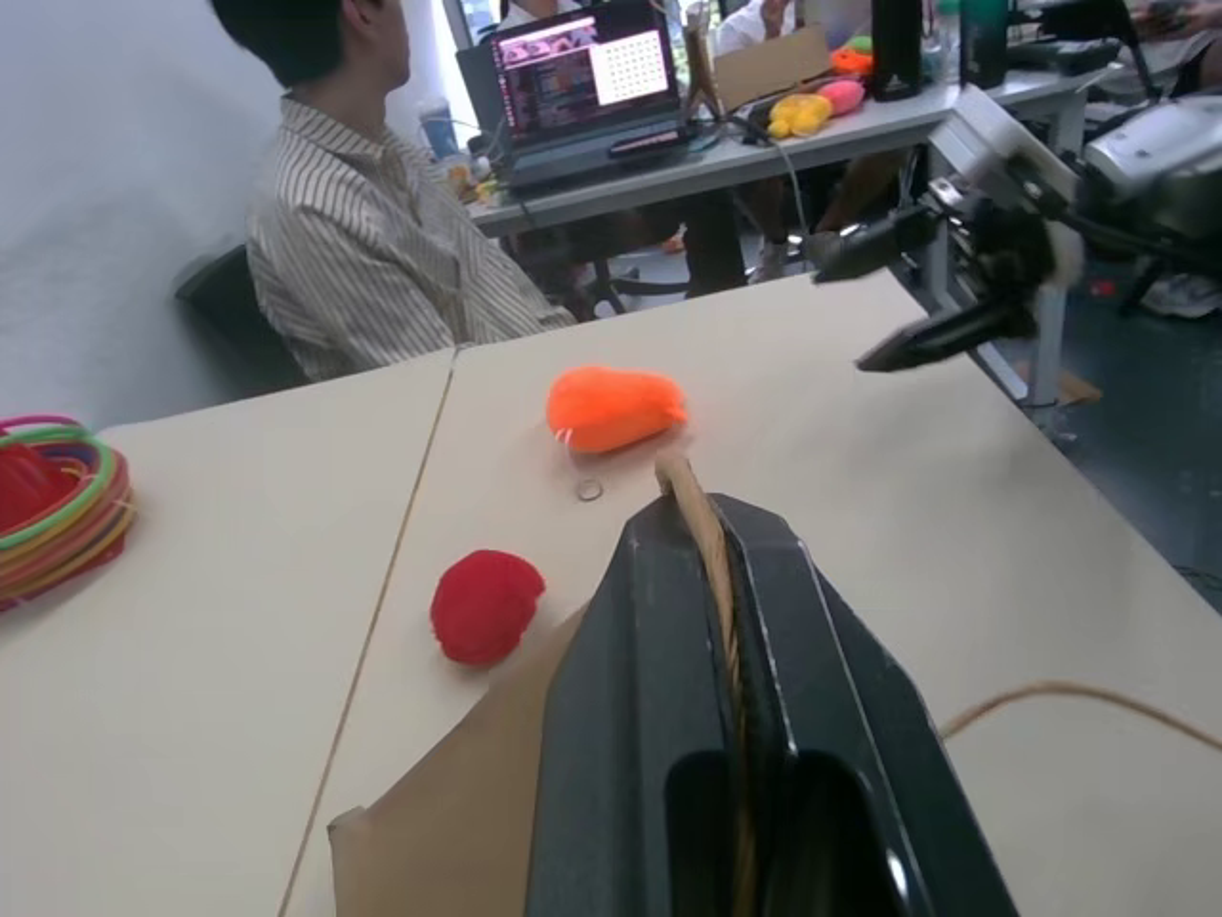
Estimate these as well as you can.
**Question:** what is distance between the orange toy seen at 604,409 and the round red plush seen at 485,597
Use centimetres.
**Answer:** 17.6

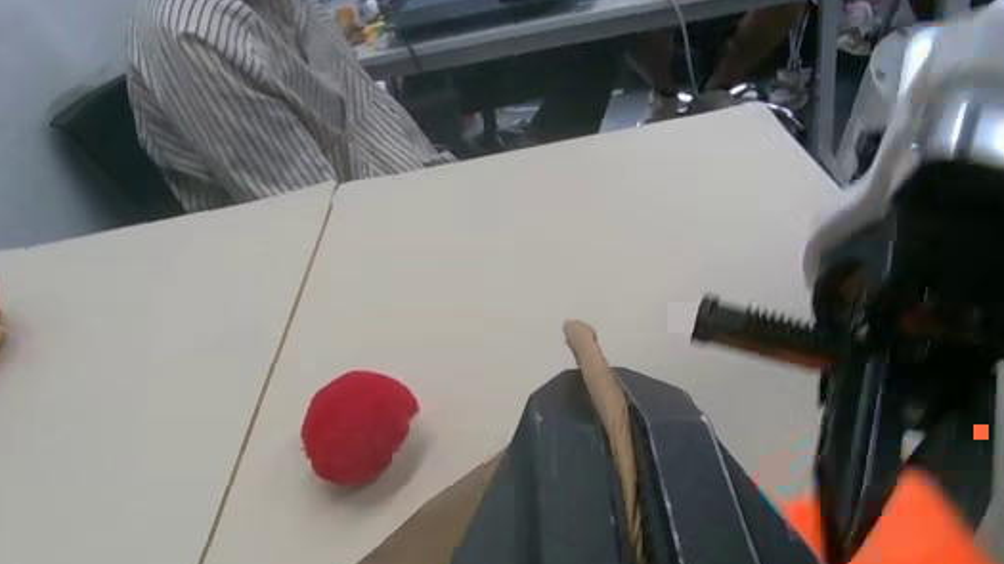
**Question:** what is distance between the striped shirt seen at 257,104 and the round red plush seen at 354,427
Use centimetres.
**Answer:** 62.1

